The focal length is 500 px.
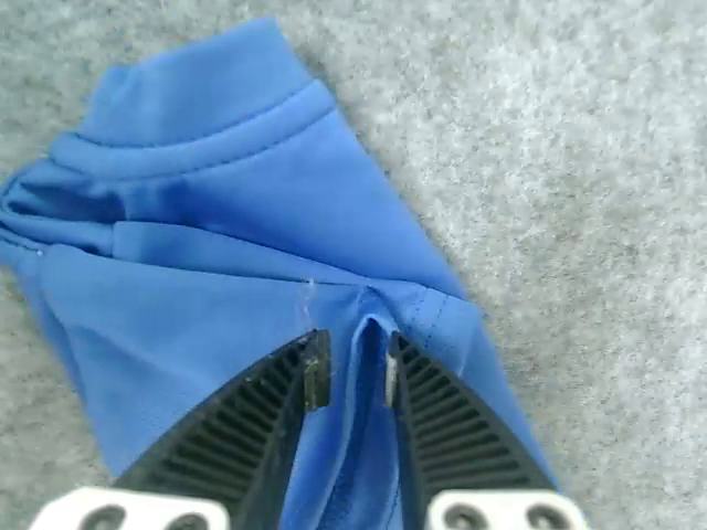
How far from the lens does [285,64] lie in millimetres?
126

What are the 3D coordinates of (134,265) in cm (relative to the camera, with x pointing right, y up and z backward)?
(-6.1, 0.0, -13.1)

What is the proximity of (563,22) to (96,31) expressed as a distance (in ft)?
0.42

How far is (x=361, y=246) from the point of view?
139 mm

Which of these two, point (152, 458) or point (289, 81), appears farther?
point (289, 81)

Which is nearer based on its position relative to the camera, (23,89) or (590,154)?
(23,89)

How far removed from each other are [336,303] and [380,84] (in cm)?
6.3

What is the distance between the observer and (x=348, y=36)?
13.7 cm

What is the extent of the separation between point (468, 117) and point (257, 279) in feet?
0.25

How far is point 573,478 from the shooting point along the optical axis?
180 millimetres

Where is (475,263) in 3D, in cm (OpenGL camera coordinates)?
(3.5, 0.1, -15.6)

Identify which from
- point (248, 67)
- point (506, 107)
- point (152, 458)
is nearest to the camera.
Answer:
point (152, 458)

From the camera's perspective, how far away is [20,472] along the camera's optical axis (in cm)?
15.2

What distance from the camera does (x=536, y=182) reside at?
0.502ft

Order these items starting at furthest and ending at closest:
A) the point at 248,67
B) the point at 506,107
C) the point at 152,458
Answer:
the point at 506,107
the point at 248,67
the point at 152,458

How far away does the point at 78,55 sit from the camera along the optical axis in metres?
0.13

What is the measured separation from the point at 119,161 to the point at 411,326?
88 millimetres

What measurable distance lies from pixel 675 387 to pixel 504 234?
0.09 meters

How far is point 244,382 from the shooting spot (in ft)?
0.35

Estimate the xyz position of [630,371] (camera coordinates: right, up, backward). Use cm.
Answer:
(9.2, -3.7, -17.3)

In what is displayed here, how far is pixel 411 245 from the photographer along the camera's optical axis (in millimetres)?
141

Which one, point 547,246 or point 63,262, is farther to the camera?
point 547,246

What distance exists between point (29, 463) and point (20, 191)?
85mm
